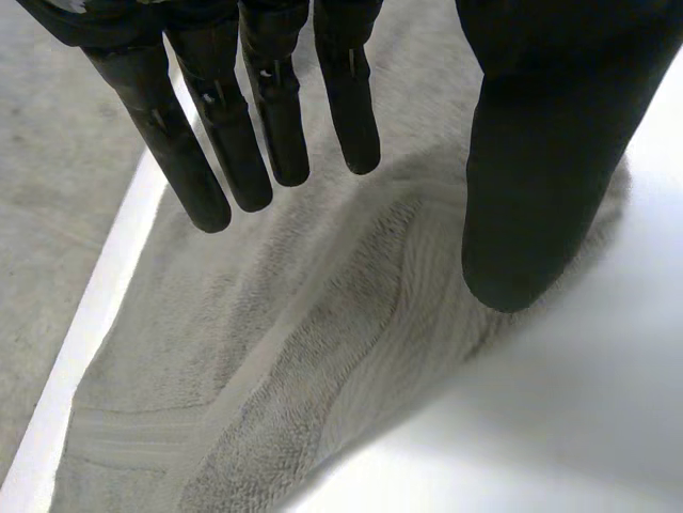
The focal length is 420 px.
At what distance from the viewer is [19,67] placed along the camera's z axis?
594 mm

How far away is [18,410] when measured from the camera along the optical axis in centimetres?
52.3

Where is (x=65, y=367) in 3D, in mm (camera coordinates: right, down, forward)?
(-349, 135, 523)

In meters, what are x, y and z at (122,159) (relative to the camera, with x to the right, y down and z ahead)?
(-0.357, -0.162, 0.674)

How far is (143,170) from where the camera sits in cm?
66.3

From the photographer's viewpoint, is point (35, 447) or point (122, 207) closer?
point (35, 447)

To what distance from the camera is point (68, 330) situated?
1.873 feet

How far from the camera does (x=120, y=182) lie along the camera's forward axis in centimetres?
66.4

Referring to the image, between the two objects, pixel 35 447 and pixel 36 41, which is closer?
pixel 35 447

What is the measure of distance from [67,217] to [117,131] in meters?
0.167

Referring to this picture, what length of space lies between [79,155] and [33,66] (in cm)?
13.7

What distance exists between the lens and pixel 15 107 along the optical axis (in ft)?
1.907

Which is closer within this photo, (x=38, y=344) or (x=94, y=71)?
(x=38, y=344)

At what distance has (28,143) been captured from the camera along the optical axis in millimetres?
584

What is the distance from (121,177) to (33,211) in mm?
134

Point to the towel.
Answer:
(321, 353)

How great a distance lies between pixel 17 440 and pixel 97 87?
0.524m

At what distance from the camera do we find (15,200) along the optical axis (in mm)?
562
